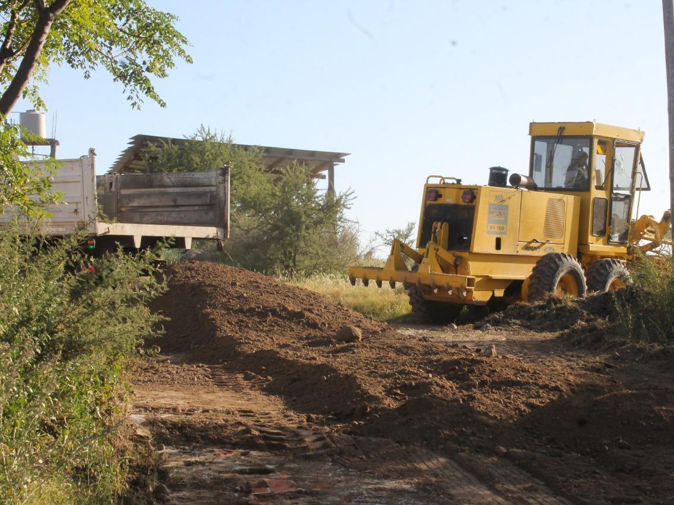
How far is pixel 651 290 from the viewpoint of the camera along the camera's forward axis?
10.6 meters

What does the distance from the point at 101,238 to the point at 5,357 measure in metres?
6.34

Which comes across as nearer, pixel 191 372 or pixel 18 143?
pixel 18 143

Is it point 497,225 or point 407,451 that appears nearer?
point 407,451

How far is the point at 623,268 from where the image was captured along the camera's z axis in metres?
14.5

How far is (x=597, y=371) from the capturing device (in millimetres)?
8554

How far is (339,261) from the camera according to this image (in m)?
22.7

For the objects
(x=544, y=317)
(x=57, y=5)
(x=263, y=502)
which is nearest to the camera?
(x=263, y=502)

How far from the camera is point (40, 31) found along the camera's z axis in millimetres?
6853

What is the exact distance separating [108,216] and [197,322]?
2.49 metres

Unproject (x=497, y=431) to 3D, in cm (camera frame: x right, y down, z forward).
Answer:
(118, 133, 600)

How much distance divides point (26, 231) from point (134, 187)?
19.3 ft

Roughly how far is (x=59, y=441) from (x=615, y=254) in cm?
1229

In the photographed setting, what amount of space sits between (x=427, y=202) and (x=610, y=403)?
7.88m

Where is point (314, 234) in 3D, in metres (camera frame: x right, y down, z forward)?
(-0.61, -0.50, 22.05)

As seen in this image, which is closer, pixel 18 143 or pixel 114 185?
pixel 18 143

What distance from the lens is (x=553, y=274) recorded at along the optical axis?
1319 cm

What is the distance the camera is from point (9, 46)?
7411 millimetres

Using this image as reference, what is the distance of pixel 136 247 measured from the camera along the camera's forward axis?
10.6 m

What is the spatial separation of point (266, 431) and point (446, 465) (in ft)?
4.98

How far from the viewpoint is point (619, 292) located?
1230 cm

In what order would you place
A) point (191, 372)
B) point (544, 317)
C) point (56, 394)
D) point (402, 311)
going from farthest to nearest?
point (402, 311)
point (544, 317)
point (191, 372)
point (56, 394)

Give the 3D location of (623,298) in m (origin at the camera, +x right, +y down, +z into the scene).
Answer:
(4.12, 0.66, 11.65)
